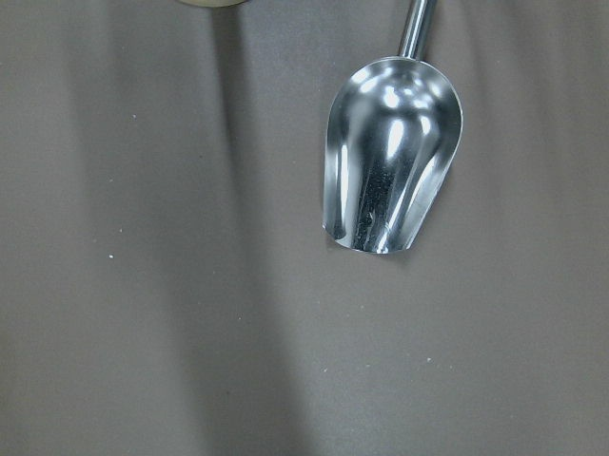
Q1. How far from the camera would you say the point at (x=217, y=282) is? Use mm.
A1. About 364 millimeters.

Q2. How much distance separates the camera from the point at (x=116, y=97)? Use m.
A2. About 0.365 meters.

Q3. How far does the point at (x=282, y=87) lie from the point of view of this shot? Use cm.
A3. About 35.9 centimeters.

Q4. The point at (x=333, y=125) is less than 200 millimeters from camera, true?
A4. No.

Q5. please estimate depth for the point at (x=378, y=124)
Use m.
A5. About 0.325 meters.

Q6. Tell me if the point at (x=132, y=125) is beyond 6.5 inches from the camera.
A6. Yes.

